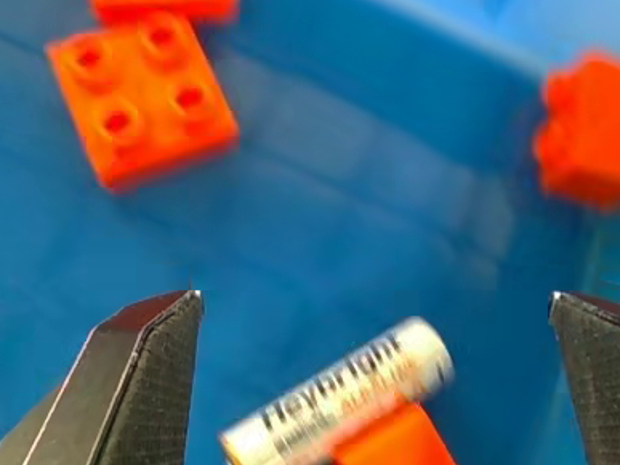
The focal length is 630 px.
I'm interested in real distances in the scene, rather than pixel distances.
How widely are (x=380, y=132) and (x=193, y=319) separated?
0.10 m

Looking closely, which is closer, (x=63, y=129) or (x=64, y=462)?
(x=64, y=462)

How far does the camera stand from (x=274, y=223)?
165 millimetres

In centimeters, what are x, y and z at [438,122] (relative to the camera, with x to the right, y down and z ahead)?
(3.6, -3.1, 18.4)

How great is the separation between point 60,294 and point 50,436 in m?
0.09

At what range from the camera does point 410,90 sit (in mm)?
185

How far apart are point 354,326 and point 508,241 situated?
0.169 ft

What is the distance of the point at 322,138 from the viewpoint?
0.17 metres

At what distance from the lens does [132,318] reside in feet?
0.28

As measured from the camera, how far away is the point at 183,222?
0.522 feet

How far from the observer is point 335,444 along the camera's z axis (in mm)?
138

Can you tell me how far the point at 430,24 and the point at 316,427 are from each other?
122 millimetres

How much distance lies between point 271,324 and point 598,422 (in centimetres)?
8.4

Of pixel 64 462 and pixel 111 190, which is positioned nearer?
pixel 64 462

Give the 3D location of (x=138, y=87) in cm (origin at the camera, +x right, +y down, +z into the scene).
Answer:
(-4.2, -3.5, 15.4)

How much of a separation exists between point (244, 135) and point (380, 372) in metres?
0.07

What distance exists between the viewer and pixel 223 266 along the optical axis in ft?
0.52

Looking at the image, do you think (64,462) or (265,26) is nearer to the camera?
(64,462)

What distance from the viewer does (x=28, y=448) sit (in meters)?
0.06

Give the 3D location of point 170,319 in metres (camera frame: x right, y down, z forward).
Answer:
(-0.019, 0.012, 0.086)

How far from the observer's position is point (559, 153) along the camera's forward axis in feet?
0.57
